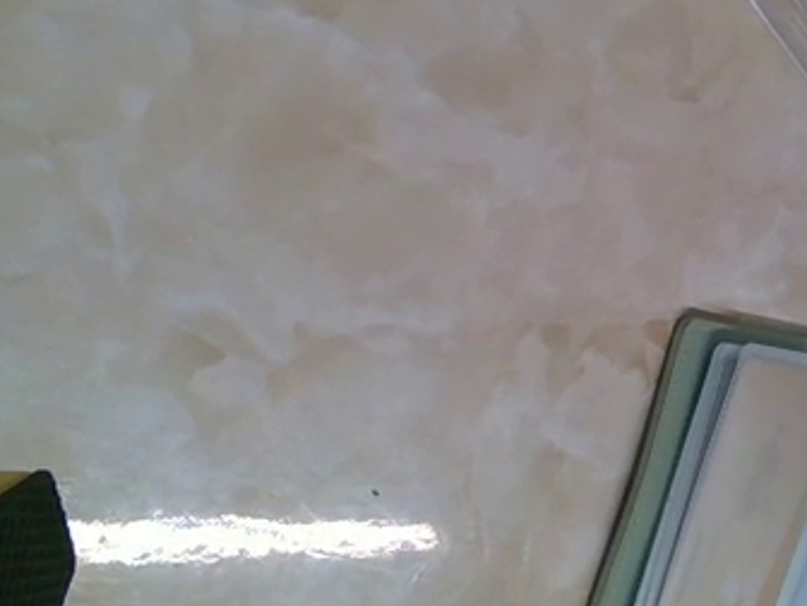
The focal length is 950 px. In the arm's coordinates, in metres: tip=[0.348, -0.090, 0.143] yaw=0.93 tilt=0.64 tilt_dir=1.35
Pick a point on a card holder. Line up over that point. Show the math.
Card holder: at (640, 494)
Spot straight below the gripper: (180, 235)
Error right in the image ≈ 0.125 m
Error up in the image ≈ -0.097 m
Image right, in the arm's axes = (cos(yaw), sin(yaw)) = (cos(0.93), sin(0.93)) = (0.598, 0.802)
Image up, in the arm's axes = (-sin(yaw), cos(yaw)) = (-0.802, 0.598)
Move = error right × image right + error up × image up = 0.125 × (0.598, 0.802) + (-0.097) × (-0.802, 0.598) = (0.153, 0.042) m
Goal = tip + move = (0.348, -0.090) + (0.153, 0.042) = (0.501, -0.048) m
Distance to move = √(0.153² + 0.042²) = 0.159 m
Lined up already (within 0.02 m)? 0.159 ≥ 0.02, so no
